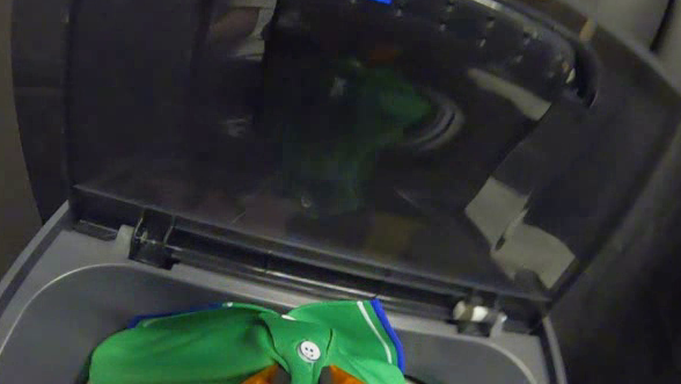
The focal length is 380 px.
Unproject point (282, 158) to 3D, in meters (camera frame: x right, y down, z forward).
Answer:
(-0.031, -0.021, 0.202)

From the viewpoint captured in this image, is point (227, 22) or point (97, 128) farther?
point (97, 128)

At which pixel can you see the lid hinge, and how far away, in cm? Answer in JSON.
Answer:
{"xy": [475, 314], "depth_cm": 23.9}

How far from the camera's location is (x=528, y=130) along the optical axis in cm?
18.8

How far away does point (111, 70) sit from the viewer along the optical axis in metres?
0.171

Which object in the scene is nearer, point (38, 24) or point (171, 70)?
point (171, 70)

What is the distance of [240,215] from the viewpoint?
0.221 m

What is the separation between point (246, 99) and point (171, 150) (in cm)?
5.7

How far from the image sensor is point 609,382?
1.480 ft

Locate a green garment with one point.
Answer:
(197, 360)

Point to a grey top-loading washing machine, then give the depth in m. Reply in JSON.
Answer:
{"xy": [23, 334], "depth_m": 0.143}

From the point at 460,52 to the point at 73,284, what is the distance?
0.259 metres

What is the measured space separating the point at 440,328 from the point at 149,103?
0.788 ft

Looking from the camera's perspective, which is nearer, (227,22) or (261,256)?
(227,22)

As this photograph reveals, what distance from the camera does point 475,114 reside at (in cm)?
18.3

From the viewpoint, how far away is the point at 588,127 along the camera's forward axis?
188 mm

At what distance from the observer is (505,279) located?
25.0 centimetres

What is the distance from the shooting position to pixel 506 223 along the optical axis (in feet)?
0.741

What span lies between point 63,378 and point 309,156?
23.2 cm

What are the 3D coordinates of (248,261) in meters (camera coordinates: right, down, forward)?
(-0.057, 0.049, 0.228)
